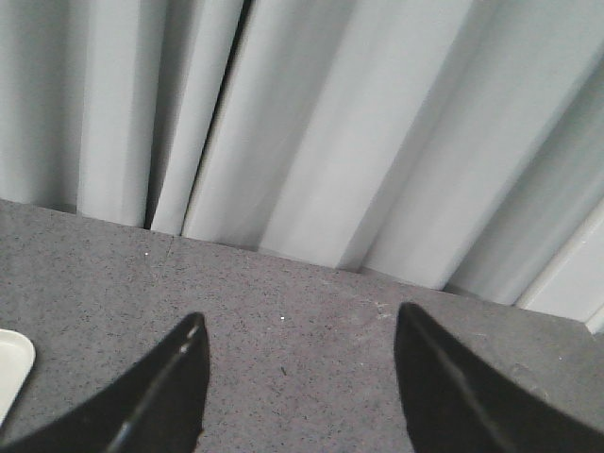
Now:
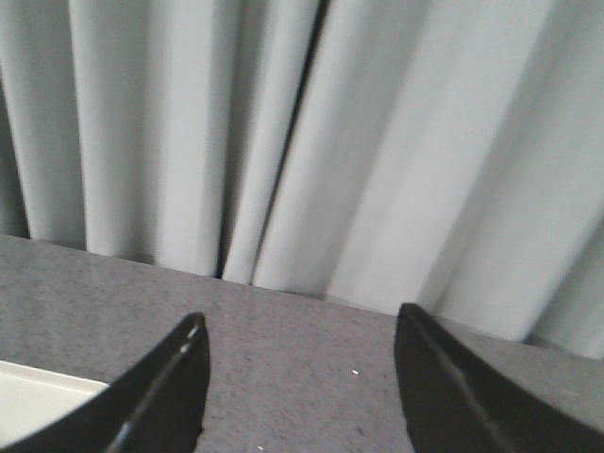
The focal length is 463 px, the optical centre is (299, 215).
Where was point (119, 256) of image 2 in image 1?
[35, 203]
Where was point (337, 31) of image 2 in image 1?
out of view
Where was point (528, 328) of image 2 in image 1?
[447, 277]
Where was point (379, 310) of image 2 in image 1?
[310, 261]
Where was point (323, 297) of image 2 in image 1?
[255, 249]
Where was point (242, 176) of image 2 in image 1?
[168, 120]
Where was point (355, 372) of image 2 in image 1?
[282, 318]
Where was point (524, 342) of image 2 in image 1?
[442, 289]
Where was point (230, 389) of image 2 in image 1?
[155, 336]
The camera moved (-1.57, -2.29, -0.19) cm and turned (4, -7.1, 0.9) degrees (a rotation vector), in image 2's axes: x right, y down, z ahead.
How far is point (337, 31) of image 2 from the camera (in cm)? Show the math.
Same point in image 1: out of view, so can't triangulate
Depth ≈ 47.9 cm
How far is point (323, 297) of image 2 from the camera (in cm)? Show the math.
Same point in image 1: (255, 249)
Lens distortion: small
With the camera's turn undone = (255, 249) rotated by (-4, 7.1, -0.9) degrees = (313, 282)
Parallax in y = 282 − 297 = -15 px
Pixels from centre = 282 − 215 = 67 px
Depth = (focal length × move down − pixels from centre × move ahead) ÷ parallax = (463 × (-2.29) − 67 × (-0.19)) ÷ (-15) = (-1060.27 − (-12.73)) ÷ (-15) = -1047.54 ÷ (-15) = 69.8 cm
